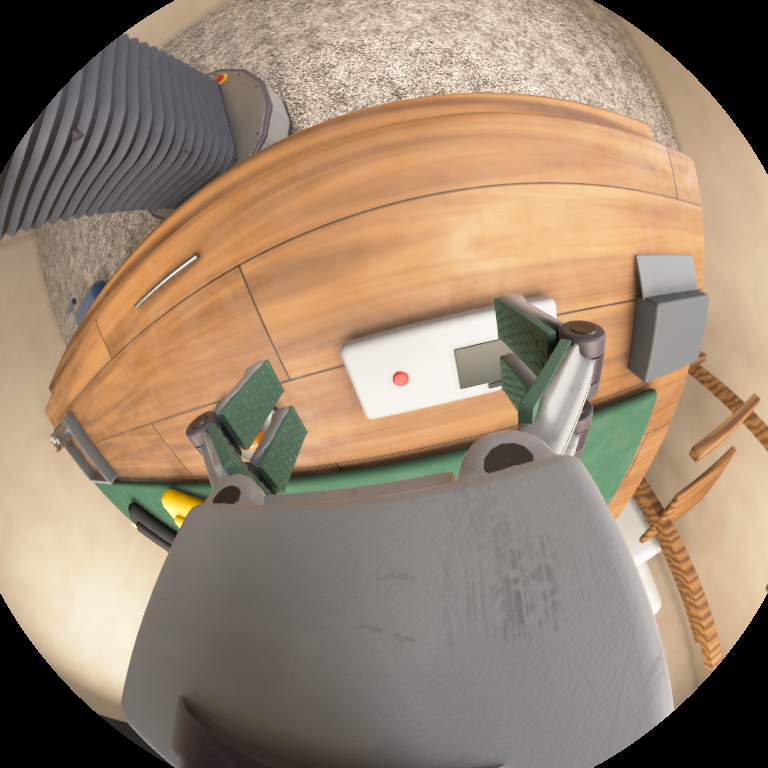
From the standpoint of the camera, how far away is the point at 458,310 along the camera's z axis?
0.791ft

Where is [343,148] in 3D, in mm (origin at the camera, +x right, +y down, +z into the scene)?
(-36, -206, 164)

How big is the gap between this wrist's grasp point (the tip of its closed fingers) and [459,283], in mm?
149

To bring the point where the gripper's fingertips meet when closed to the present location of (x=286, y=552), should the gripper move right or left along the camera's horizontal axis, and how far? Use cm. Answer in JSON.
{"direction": "left", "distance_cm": 1.6}

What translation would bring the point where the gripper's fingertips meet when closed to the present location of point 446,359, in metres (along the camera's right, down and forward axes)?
(0.057, -0.018, 0.113)

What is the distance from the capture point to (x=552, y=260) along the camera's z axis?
8.11 inches

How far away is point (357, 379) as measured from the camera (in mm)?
257

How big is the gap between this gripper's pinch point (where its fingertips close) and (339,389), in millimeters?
171

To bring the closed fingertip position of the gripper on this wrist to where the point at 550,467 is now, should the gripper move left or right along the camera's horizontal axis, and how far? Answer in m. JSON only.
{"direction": "right", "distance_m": 0.022}

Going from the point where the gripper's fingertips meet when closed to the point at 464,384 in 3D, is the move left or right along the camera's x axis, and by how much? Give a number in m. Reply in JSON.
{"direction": "right", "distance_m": 0.078}

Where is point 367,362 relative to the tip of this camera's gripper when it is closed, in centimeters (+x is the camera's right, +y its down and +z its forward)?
(-1.8, -1.5, 11.8)

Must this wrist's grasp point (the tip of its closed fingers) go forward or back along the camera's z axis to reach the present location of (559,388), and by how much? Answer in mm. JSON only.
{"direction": "back", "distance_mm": 80}

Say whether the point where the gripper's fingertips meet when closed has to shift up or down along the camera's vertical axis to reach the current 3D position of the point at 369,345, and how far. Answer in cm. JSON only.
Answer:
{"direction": "up", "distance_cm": 3.0}

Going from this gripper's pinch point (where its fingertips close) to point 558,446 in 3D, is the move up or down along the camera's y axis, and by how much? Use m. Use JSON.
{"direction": "down", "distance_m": 0.017}

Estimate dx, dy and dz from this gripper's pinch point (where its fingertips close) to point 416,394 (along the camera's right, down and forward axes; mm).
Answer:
(31, 16, 135)

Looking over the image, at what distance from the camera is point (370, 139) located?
159mm

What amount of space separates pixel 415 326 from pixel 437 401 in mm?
82

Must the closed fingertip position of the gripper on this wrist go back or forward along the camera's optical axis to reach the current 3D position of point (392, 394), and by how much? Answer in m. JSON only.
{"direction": "forward", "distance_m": 0.135}

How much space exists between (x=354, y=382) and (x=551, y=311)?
0.207 meters
